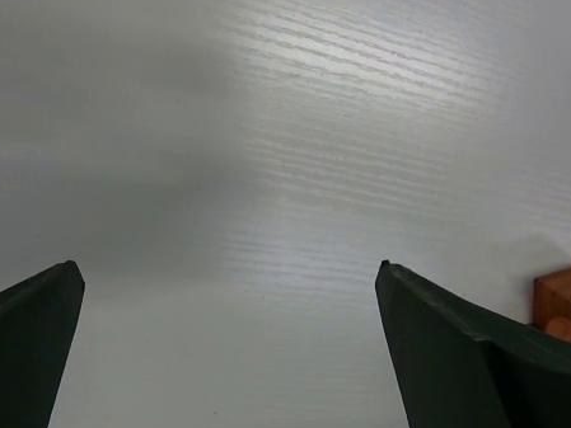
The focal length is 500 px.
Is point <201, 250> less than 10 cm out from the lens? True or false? false
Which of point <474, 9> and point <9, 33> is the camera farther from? Point <474, 9> is further away.
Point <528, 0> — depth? 21.2 cm.
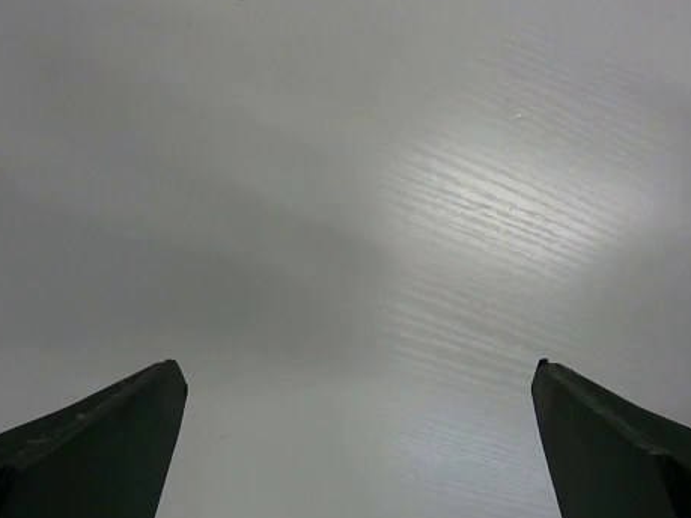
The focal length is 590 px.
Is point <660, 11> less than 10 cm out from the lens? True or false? false
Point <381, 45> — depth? 23.6 cm.
